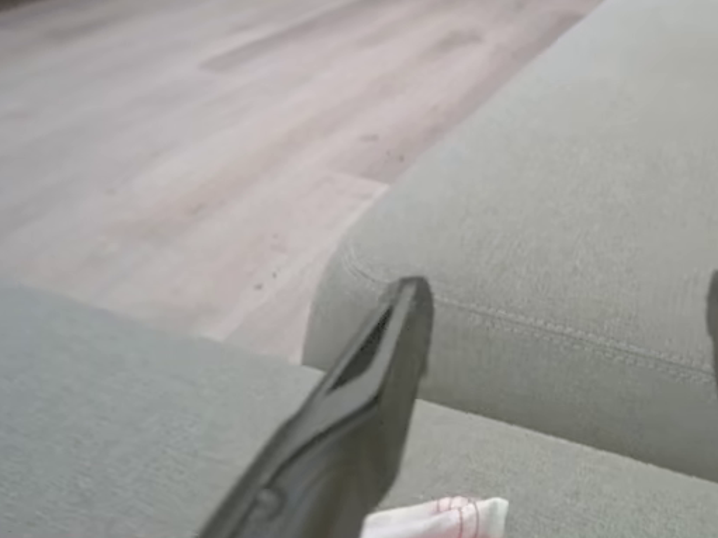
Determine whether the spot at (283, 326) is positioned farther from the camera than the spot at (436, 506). Yes.
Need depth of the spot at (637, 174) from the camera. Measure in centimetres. 48.9 centimetres.
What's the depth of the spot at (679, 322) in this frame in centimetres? 38.7 centimetres.
